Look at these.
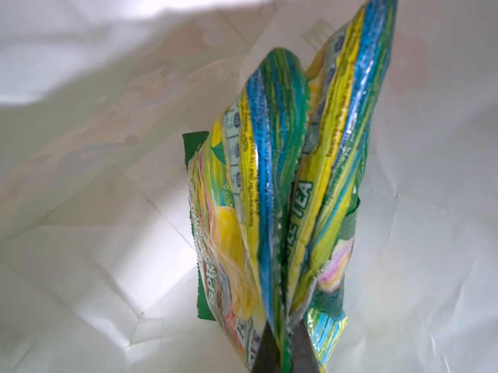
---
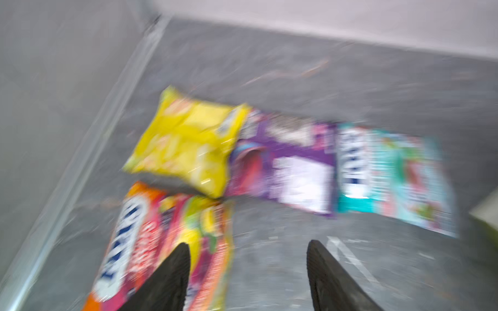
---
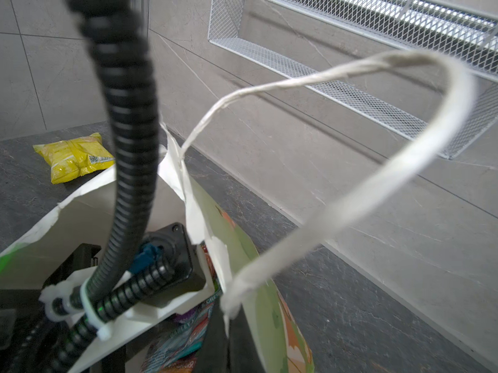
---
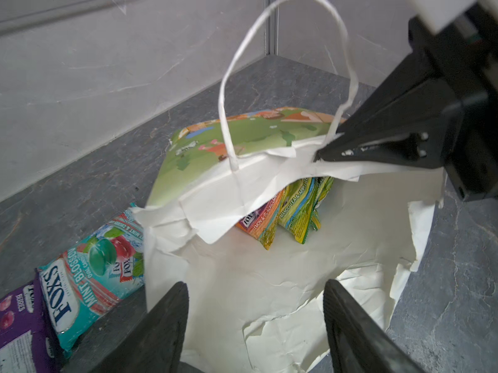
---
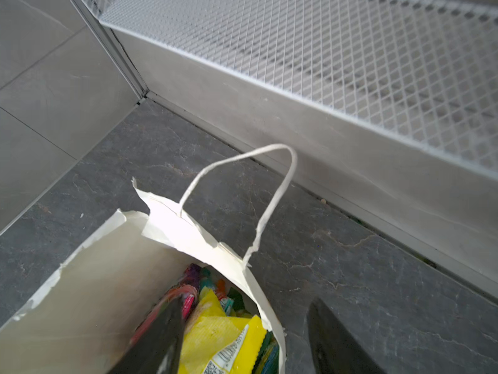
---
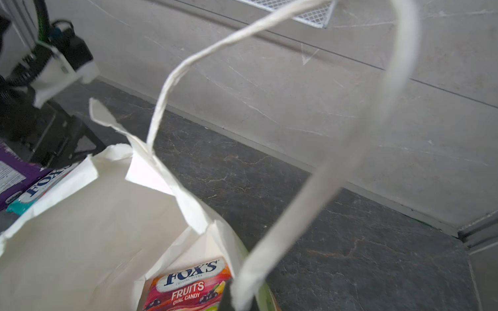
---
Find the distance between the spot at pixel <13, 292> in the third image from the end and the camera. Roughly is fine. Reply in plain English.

The range from the camera to the spot at pixel <13, 292> in the third image from the end is 280mm.

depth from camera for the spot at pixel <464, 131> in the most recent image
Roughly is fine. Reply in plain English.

Along the camera's viewing axis, the spot at pixel <464, 131> in the most recent image is 372mm out.

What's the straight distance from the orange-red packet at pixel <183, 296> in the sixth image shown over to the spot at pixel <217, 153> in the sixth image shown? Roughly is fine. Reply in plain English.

The Euclidean distance from the orange-red packet at pixel <183, 296> in the sixth image shown to the spot at pixel <217, 153> in the sixth image shown measures 291mm.

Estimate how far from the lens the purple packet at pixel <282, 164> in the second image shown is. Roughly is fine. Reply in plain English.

The camera's distance to the purple packet at pixel <282, 164> in the second image shown comes out to 240mm.

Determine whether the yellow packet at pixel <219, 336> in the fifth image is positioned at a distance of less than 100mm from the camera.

No

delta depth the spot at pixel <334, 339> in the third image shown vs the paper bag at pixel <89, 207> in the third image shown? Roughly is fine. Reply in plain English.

The range offset of the spot at pixel <334, 339> in the third image shown beyond the paper bag at pixel <89, 207> in the third image shown is 220mm.

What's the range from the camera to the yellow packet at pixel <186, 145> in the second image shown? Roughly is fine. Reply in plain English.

The camera sees the yellow packet at pixel <186, 145> in the second image shown at a depth of 232mm.

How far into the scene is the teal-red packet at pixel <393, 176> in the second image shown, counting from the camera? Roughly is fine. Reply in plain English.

Looking through the camera, the teal-red packet at pixel <393, 176> in the second image shown is about 238mm away.

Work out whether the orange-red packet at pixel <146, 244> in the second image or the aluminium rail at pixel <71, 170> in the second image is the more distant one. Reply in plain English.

Looking at the orange-red packet at pixel <146, 244> in the second image and the aluminium rail at pixel <71, 170> in the second image, the one further back is the aluminium rail.

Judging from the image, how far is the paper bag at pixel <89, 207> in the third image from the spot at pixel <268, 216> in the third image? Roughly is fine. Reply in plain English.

The distance separating the paper bag at pixel <89, 207> in the third image and the spot at pixel <268, 216> in the third image is roughly 417mm.

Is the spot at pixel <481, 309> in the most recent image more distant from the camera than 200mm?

Yes

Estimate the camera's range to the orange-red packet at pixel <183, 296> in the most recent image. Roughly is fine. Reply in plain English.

The estimated depth of the orange-red packet at pixel <183, 296> in the most recent image from the camera is 255mm.

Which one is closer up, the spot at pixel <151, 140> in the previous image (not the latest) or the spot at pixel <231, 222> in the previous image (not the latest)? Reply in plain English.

Of the spot at pixel <231, 222> in the previous image (not the latest) and the spot at pixel <151, 140> in the previous image (not the latest), the one nearer the lens is the spot at pixel <231, 222> in the previous image (not the latest).

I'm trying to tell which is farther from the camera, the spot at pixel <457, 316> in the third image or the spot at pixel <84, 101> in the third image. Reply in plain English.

Between the spot at pixel <84, 101> in the third image and the spot at pixel <457, 316> in the third image, the one that lies farther from the camera is the spot at pixel <84, 101> in the third image.

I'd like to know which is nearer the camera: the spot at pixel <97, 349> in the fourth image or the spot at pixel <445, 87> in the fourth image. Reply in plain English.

Out of the spot at pixel <97, 349> in the fourth image and the spot at pixel <445, 87> in the fourth image, closest to the camera is the spot at pixel <445, 87> in the fourth image.

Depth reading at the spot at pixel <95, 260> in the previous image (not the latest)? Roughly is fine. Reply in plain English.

The distance from the camera to the spot at pixel <95, 260> in the previous image (not the latest) is 192mm.

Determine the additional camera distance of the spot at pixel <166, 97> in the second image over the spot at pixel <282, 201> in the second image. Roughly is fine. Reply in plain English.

The spot at pixel <166, 97> in the second image sits deeper in the scene than the spot at pixel <282, 201> in the second image, by 48mm.

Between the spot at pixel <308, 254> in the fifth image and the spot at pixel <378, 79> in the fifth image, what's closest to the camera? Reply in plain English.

Weighing the spot at pixel <308, 254> in the fifth image against the spot at pixel <378, 79> in the fifth image for camera distance, the nearer is the spot at pixel <378, 79> in the fifth image.

